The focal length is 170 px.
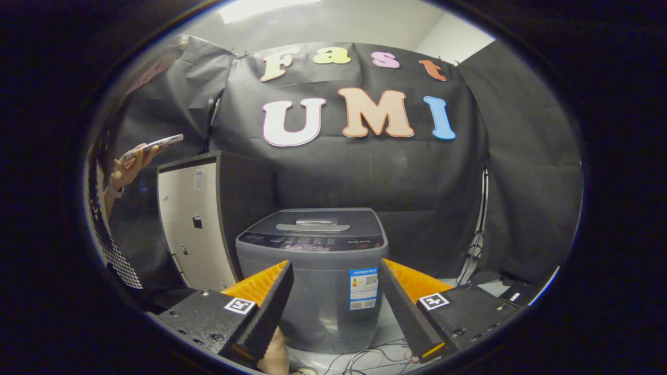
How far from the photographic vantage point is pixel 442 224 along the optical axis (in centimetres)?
71.3

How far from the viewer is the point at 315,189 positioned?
704 millimetres

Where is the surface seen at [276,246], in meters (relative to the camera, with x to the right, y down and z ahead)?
(-0.135, 0.132, 0.343)

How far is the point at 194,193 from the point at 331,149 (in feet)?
1.78

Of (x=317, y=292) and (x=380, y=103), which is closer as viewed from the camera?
(x=317, y=292)

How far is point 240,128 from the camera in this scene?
2.268ft

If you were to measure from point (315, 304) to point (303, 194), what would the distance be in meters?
0.50

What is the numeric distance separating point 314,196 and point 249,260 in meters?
0.42

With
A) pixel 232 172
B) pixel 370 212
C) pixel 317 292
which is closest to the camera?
pixel 317 292

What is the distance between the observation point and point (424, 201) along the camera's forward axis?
700 millimetres

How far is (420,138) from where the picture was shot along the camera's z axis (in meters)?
0.68

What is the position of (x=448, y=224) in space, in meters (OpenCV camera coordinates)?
(0.556, 0.175, 0.713)

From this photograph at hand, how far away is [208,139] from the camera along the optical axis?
0.68 m

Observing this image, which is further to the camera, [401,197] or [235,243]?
[401,197]

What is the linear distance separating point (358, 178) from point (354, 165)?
0.217 feet

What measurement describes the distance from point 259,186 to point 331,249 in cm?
38.1

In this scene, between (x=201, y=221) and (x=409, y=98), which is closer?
(x=201, y=221)

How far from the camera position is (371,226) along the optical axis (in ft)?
1.52

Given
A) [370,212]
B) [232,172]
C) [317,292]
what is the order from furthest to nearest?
[370,212]
[232,172]
[317,292]

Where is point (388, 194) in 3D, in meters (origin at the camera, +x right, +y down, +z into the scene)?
(0.213, -0.001, 0.696)

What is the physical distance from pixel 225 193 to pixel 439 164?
829 mm

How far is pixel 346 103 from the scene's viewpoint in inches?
26.64

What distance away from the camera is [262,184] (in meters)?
0.58
